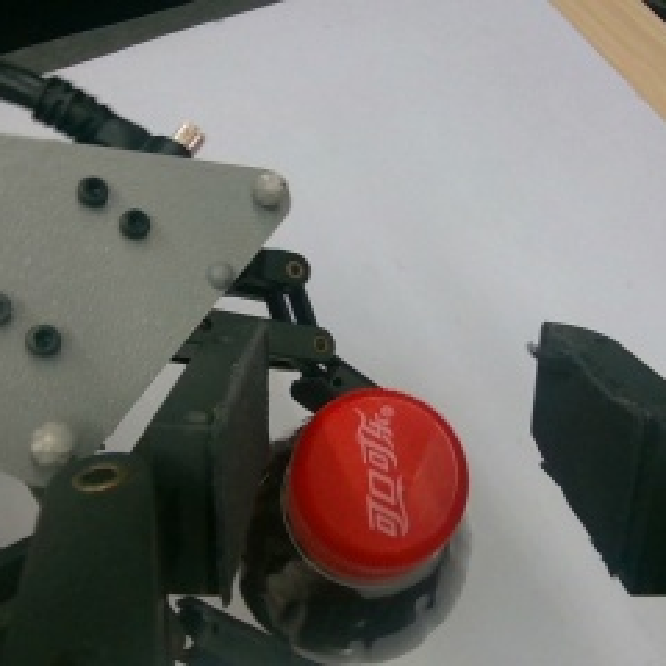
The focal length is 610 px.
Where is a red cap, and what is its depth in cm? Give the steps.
Pixel: (378, 487)
Endpoints: (296, 442), (451, 535)
Apparent size = √((451 − 296)² + (535 − 442)²) = 181 px
Physical size ≈ 3.2 cm
Distance = focal length × physical size / apparent size = 610 × 3.2 / 181 = 10.8 cm
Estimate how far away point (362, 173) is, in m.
0.39
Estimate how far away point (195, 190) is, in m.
0.10
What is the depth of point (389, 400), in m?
0.11
